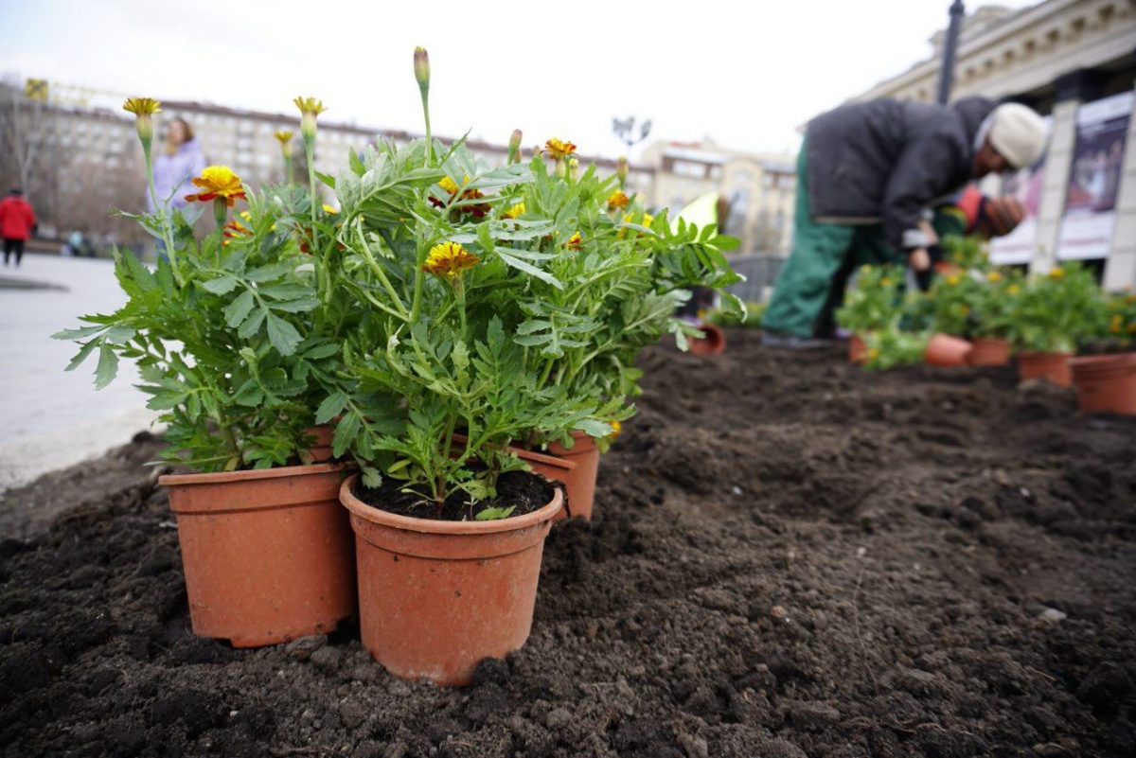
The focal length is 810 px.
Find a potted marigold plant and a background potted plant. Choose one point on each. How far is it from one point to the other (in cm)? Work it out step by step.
Potted marigold plant: pixel (471, 380), depth ≈ 48.4 cm
Background potted plant: pixel (238, 403), depth ≈ 47.8 cm
Gap across the image ≈ 13.8 cm
Depth gap = 48.4 − 47.8 = 0.6 cm
Total distance = √(gap across the image² + depth gap²) = √(13.8² + 0.6²) = 13.8 cm
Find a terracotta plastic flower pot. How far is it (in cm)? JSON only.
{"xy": [444, 588], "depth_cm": 47.9}
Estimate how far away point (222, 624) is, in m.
0.506
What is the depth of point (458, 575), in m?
0.477
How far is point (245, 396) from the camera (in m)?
0.476
